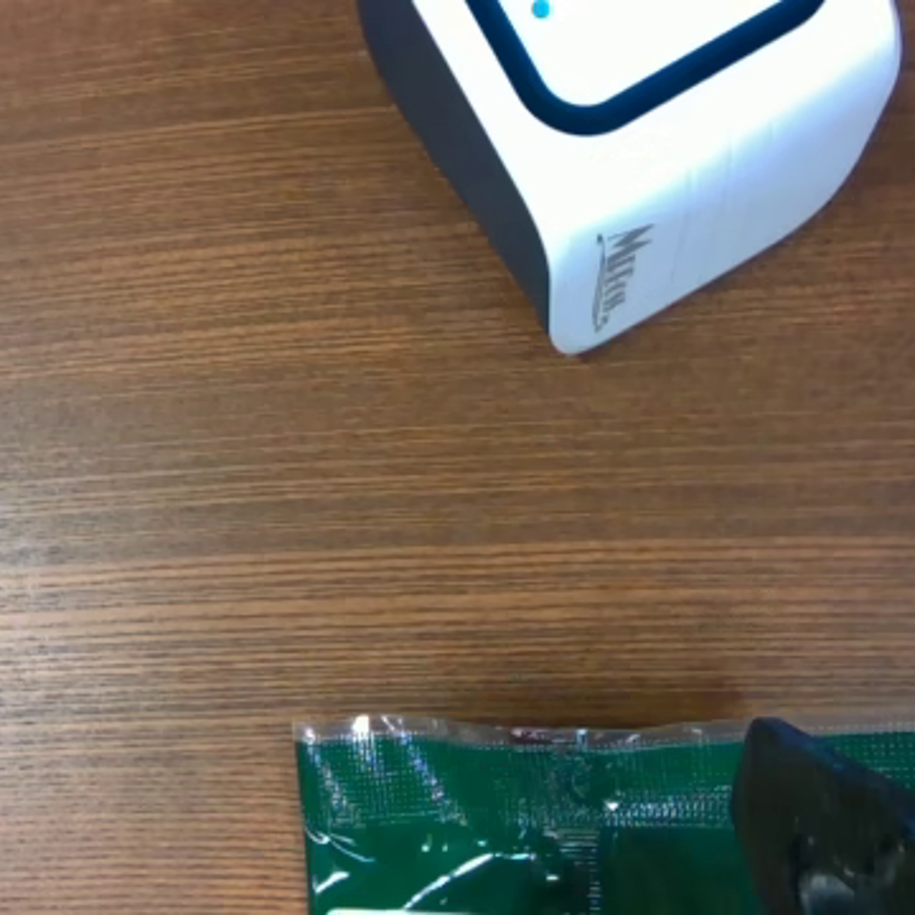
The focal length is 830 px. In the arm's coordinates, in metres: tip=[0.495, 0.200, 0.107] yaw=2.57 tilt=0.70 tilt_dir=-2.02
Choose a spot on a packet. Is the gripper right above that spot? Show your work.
Packet: pixel (474, 817)
Going straight down, the gripper lands at: (387, 719)
Error right in the picture ≈ 0.020 m
Error up in the picture ≈ -0.020 m
Picture right, in the arm's axes = (cos(yaw), sin(yaw)) = (cos(2.57), sin(2.57)) = (-0.841, 0.541)
Picture up, in the arm's axes = (-sin(yaw), cos(yaw)) = (-0.541, -0.841)
Move = error right × picture right + error up × picture up = 0.020 × (-0.841, 0.541) + (-0.020) × (-0.541, -0.841) = (-0.006, 0.028) m
Target = tip + move = (0.495, 0.200) + (-0.006, 0.028) = (0.489, 0.228) m
Length of the move = √((-0.006)² + 0.028²) = 0.029 m
Lined up (within 0.02 m)? 0.029 ≥ 0.02, so no
